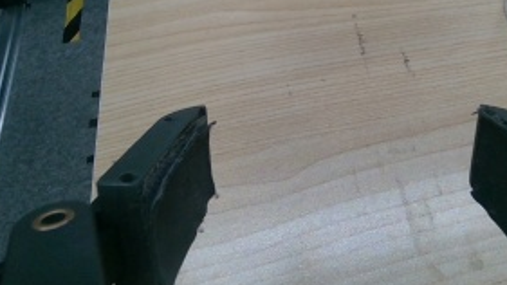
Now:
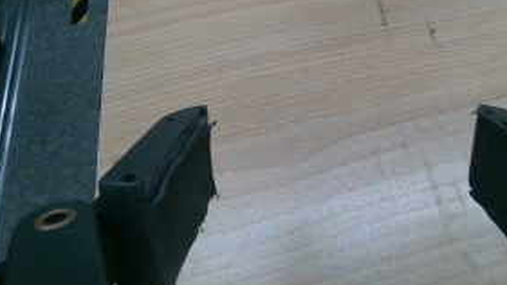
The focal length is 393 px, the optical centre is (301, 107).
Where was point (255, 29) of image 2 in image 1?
[244, 56]
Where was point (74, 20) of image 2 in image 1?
[66, 39]
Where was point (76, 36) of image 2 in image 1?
[67, 55]
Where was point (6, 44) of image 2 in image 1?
out of view
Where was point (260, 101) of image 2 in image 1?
[248, 123]
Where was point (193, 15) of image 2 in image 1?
[187, 41]
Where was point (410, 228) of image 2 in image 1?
[383, 241]
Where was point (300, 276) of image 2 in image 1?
out of view
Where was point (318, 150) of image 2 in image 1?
[300, 169]
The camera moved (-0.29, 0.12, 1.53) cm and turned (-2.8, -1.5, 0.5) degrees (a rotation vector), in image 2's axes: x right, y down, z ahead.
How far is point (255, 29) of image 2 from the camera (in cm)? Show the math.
Match in image 1: (244, 56)
Lens distortion: small
Corrected for the turn = (244, 56) rotated by (2.8, 1.5, -0.5) degrees = (254, 37)
Disparity in y = 37 - 29 = 8 px, too small to triangulate
Depth by eye ≈ 20.7 cm
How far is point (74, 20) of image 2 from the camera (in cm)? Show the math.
Match in image 1: (66, 39)
Lens distortion: small
Corrected for the turn = (66, 39) rotated by (2.8, 1.5, -0.5) degrees = (77, 22)
Disparity in x = 77 - 74 = 3 px, too small to triangulate
Depth by eye ≈ 106.6 cm
